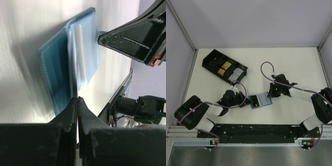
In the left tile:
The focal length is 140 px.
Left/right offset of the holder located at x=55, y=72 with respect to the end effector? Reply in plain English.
The left/right gap between the gripper fingers and the holder located at x=55, y=72 measures 2.4 centimetres to the left.
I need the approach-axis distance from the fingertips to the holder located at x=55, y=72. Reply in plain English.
The approach depth from the fingertips to the holder located at x=55, y=72 is about 1.9 centimetres.
